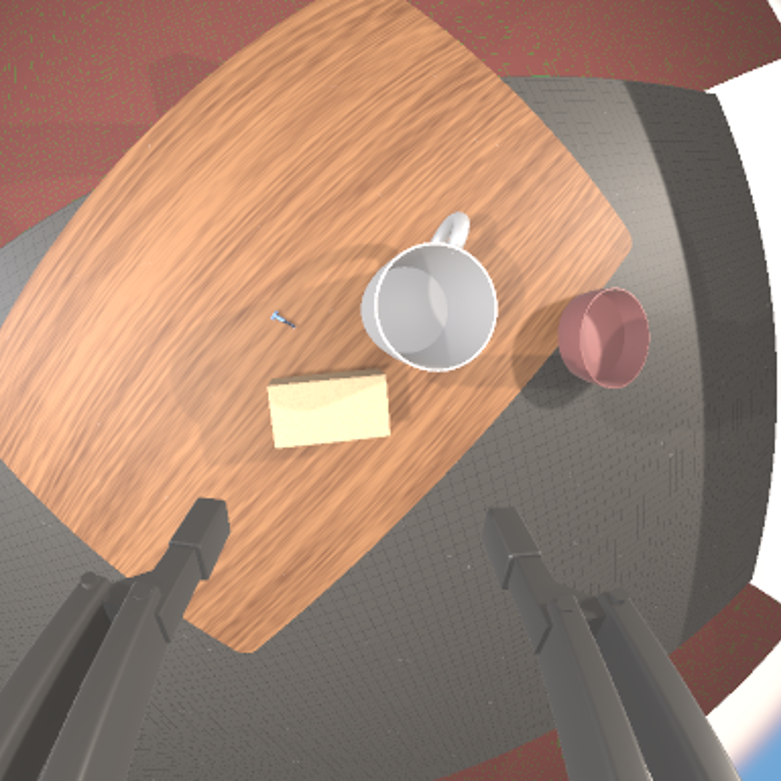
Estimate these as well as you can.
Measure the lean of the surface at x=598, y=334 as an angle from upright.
Around 90°
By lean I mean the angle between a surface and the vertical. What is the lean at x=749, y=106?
Around 0°
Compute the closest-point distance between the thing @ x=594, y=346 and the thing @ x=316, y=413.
Around 16cm
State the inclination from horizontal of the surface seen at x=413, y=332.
Around 0°
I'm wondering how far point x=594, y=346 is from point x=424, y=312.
Around 17cm
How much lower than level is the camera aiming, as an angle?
Around 75°
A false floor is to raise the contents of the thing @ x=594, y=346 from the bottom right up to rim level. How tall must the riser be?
Around 3cm
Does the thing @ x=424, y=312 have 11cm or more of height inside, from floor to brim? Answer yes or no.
No
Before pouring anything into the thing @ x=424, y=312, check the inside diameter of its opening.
Around 7cm
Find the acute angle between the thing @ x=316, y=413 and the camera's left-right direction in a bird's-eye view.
Around 4°
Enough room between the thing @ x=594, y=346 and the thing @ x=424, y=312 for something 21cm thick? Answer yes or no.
No
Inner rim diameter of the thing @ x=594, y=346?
Around 8cm
